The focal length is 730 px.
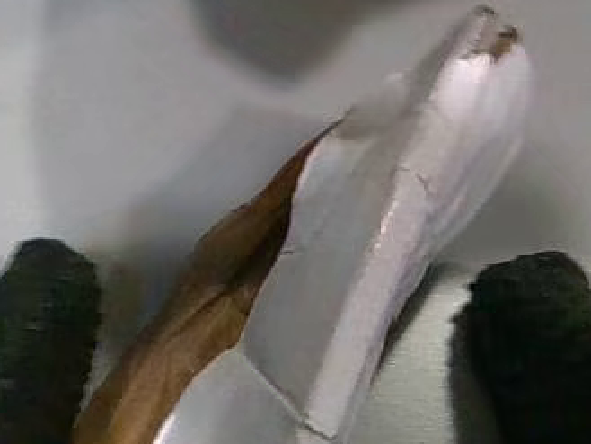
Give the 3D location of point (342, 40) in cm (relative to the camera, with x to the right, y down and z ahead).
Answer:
(0.8, -3.4, 13.8)

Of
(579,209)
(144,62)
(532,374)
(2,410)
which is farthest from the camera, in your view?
(144,62)

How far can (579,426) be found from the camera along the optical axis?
0.076 meters

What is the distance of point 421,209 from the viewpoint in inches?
2.95

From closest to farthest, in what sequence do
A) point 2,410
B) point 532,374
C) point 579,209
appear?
1. point 2,410
2. point 532,374
3. point 579,209

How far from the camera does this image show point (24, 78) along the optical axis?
13.3 cm

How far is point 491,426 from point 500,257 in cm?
2.5

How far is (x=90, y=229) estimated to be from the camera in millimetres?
114

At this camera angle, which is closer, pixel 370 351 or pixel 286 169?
pixel 370 351

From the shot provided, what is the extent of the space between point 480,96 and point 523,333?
0.028 m

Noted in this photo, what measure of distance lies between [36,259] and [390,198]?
4.7 centimetres

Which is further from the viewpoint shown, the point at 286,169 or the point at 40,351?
the point at 286,169

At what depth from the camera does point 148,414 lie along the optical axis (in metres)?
0.077

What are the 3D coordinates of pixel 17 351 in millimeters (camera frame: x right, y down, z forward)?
(-28, 13, 69)

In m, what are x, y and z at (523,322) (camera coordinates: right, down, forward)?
(0.026, 0.012, 0.087)

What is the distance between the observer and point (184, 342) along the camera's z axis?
3.24 inches

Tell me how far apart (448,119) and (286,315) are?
2.8 centimetres

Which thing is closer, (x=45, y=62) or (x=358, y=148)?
(x=358, y=148)

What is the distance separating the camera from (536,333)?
0.278 feet

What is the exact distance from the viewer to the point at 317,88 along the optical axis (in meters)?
0.132

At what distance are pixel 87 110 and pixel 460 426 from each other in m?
0.082

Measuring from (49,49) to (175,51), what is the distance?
25mm

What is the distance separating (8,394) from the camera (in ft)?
0.213
